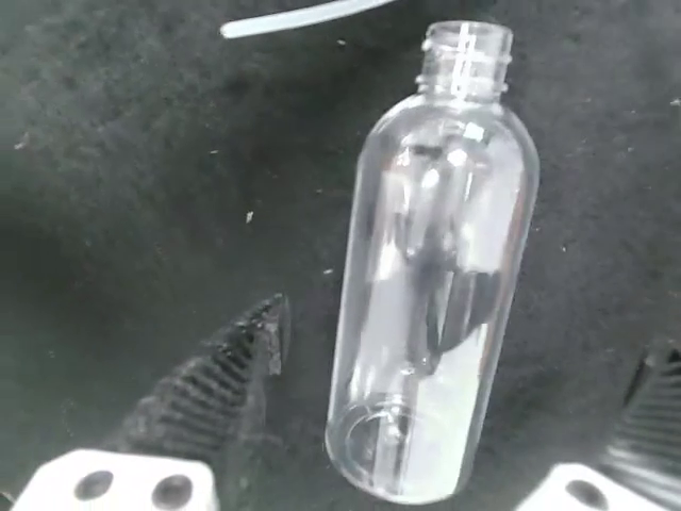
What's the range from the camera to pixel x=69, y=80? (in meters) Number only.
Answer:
0.128
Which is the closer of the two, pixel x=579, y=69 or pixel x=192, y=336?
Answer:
pixel x=579, y=69
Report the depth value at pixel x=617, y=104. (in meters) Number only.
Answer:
0.126
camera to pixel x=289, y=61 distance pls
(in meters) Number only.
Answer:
0.126
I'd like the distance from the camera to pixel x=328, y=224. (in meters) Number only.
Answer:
0.138
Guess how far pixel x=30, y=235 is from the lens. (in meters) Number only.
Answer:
0.141
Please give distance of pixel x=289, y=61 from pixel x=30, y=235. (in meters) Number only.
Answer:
0.090
